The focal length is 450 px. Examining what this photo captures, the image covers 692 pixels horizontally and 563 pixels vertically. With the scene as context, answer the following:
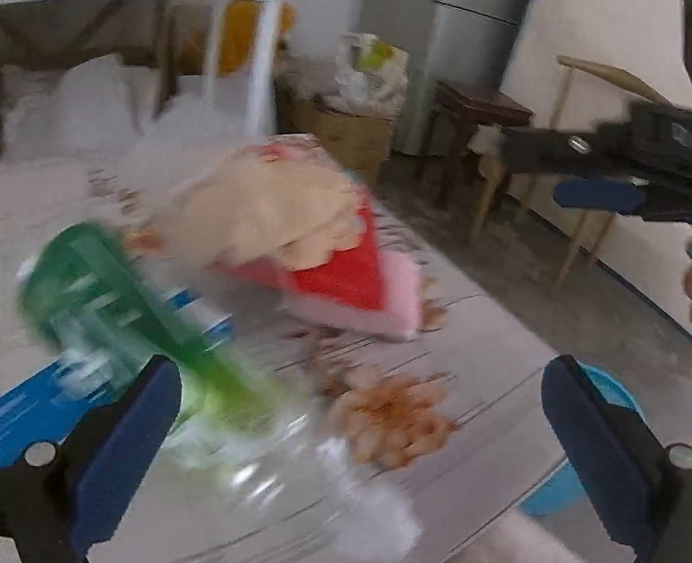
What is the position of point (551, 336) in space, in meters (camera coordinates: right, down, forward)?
(0.548, 0.157, 1.106)

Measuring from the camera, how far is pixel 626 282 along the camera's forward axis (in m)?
1.392

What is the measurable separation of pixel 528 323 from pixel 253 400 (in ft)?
3.593

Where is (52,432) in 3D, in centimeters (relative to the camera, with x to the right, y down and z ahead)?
(-14.3, 7.7, 17.6)

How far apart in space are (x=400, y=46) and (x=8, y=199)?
1.787 meters

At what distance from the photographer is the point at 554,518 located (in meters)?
0.664

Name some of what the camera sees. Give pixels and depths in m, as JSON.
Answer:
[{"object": "green label", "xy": [124, 303], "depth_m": 0.181}, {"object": "blue-and-white carton", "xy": [14, 419], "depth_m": 0.171}]

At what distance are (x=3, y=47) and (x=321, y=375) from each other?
1692 millimetres

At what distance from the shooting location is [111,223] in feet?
1.251

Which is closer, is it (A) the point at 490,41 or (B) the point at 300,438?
(B) the point at 300,438

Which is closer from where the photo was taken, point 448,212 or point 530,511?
point 530,511

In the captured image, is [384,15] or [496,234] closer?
[496,234]

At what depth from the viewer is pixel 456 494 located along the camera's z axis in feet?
0.754

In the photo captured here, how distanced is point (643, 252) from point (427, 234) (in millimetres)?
784

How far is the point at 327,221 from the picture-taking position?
31.9 centimetres

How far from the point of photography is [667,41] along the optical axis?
1.082 metres

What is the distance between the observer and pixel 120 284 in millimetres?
183

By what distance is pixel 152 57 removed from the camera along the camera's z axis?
128.7cm
